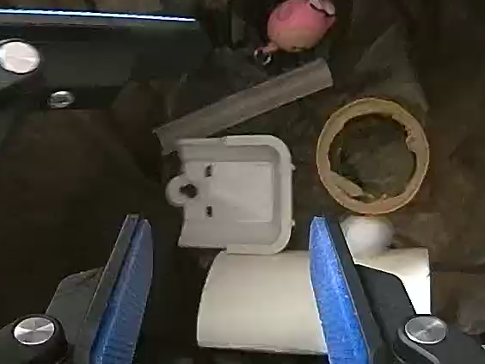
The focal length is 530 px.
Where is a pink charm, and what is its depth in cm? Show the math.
Pixel: (299, 22)
Edge pixels: (267, 28), (335, 20)
Apparent size = √((335 - 267)² + (28 - 20)²) = 68 px
Real size ≈ 3.5 cm
Distance = focal length · real size / apparent size = 530 · 3.5 / 68 = 27.3 cm
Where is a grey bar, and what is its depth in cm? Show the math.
Pixel: (250, 104)
Edge pixels: (160, 141), (329, 70)
Apparent size = √((329 - 160)² + (141 - 70)²) = 183 px
Real size ≈ 9.5 cm
Distance = focal length · real size / apparent size = 530 · 9.5 / 183 = 27.5 cm
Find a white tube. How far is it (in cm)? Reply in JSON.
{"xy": [267, 302], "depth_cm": 21.9}
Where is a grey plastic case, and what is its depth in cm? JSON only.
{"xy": [237, 192], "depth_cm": 25.6}
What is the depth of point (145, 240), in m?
0.11
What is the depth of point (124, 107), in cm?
25.3
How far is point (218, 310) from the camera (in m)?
0.22
